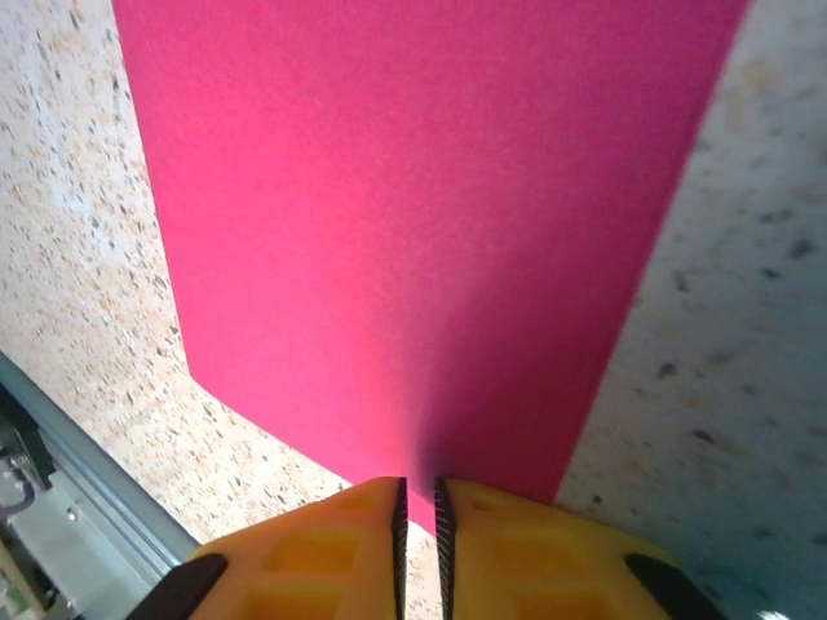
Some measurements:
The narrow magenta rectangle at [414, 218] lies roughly 0.053 m from the fingertips.
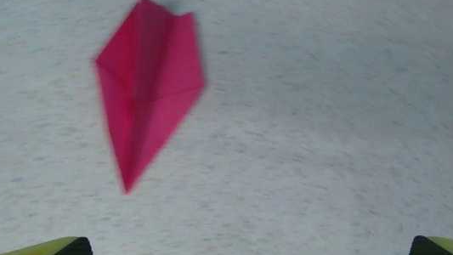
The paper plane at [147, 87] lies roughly 0.273 m from the fingertips.
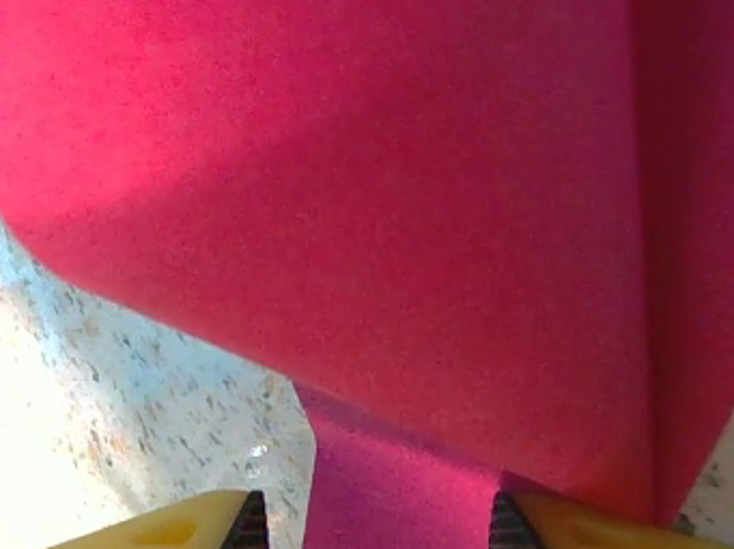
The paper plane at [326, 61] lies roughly 0.051 m from the fingertips.
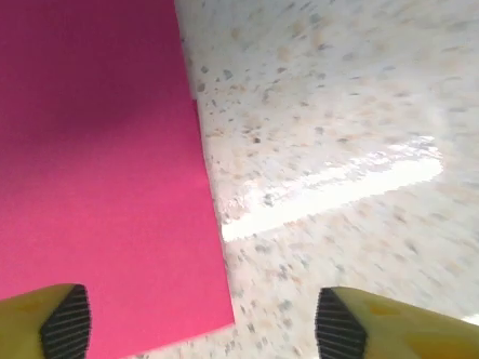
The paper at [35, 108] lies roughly 0.095 m from the fingertips.
